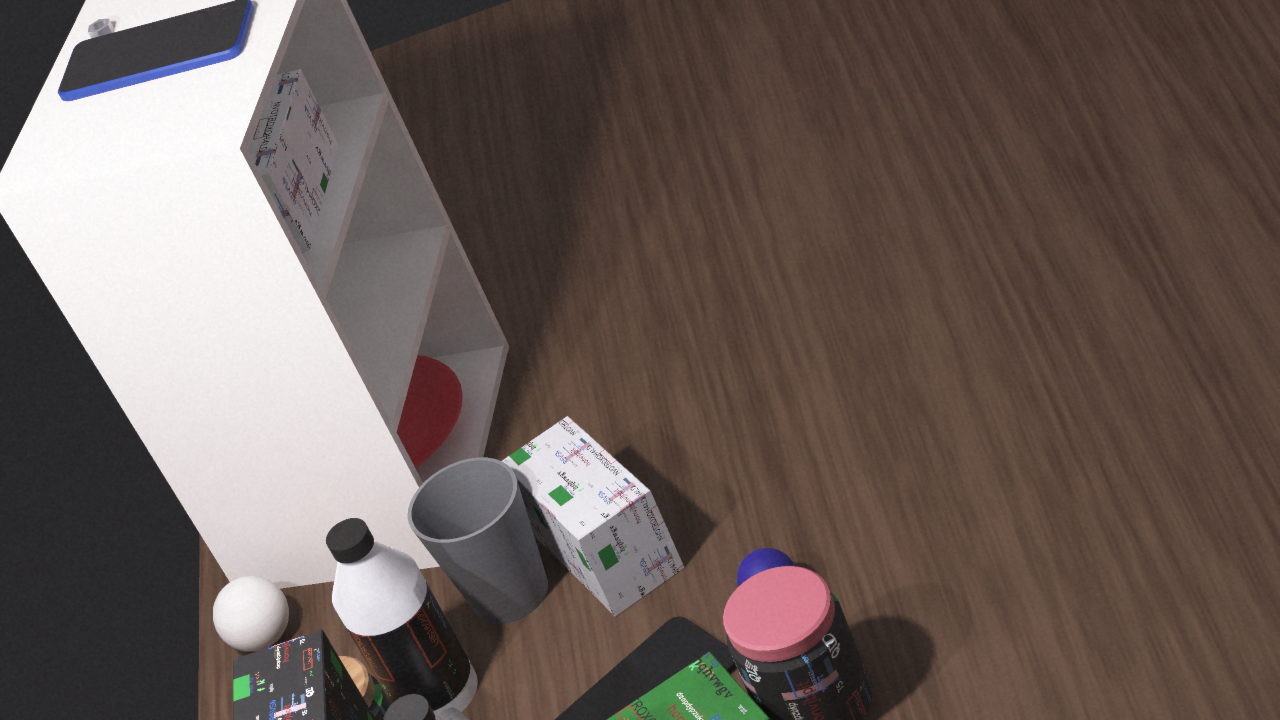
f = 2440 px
Checking: how far is the ball at pixel (250, 613) from my camera right now?
A: 5.9 ft B: 3.1 ft
Answer: A: 5.9 ft
Does the bottle at pixel (397, 621) fall at a range of less than 3 ft from the camera?
A: No B: Yes
Answer: A: No
How far would I have to move to get from the phone at pixel (156, 50) to the cup at pixel (490, 554) in a straight line?
A: 2.2 ft B: 1.4 ft
Answer: B: 1.4 ft
Say whether pixel (474, 253) sits closer to the lens than the phone at pixel (156, 50) does.
A: Yes B: No
Answer: B: No
What's the distance between pixel (474, 253) and the ball at pixel (250, 613)?
A: 0.5 ft B: 1.5 ft C: 0.9 ft D: 2.5 ft
Answer: B: 1.5 ft
closer to camera: pixel (377, 196) or pixel (92, 570)?
A: pixel (92, 570) B: pixel (377, 196)
Answer: B: pixel (377, 196)
Distance of the cup at pixel (490, 554) from the lens?
A: 5.7 ft B: 3.5 ft
Answer: A: 5.7 ft
Need depth of pixel (684, 1) from the camera.
A: 13.0 ft B: 7.7 ft
Answer: B: 7.7 ft
